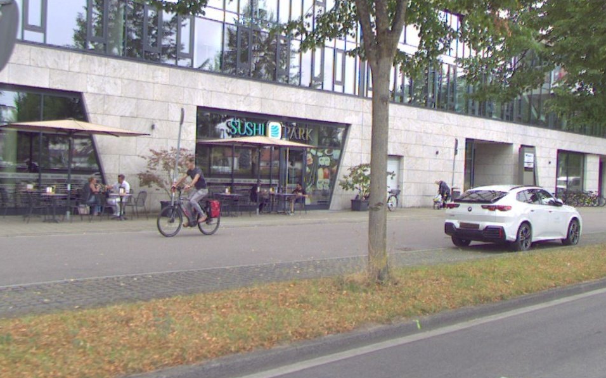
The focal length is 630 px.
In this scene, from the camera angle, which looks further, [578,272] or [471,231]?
[471,231]

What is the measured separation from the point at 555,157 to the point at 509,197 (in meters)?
28.8

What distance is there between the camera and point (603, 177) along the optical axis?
4794cm

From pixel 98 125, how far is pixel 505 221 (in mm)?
11013

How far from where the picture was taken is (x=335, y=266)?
1137 centimetres

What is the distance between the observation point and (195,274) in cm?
984

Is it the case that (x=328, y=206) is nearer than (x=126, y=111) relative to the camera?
No

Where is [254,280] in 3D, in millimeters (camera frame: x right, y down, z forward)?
(-686, 1223, 8777)

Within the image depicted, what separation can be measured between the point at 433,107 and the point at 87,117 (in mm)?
18601

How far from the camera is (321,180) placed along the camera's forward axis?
27813mm

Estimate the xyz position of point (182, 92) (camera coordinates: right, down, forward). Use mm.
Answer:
(-4186, -3254, 21594)

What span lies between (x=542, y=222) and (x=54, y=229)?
39.2ft

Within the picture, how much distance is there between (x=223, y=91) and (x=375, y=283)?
1578cm

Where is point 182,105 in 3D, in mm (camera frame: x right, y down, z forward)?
(-4198, -2800, 21610)

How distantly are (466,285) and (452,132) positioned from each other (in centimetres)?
2580

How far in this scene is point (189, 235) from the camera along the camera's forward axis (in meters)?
15.3

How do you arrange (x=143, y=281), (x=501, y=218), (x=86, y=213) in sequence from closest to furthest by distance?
(x=143, y=281), (x=501, y=218), (x=86, y=213)

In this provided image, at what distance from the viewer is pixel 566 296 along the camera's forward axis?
9.03 metres

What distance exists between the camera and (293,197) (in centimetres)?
2348

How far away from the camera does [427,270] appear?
10034 mm

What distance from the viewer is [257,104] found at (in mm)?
23995

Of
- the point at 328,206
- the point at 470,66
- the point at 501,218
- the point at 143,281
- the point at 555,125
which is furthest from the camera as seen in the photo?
the point at 555,125

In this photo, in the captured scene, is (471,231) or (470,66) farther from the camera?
(470,66)
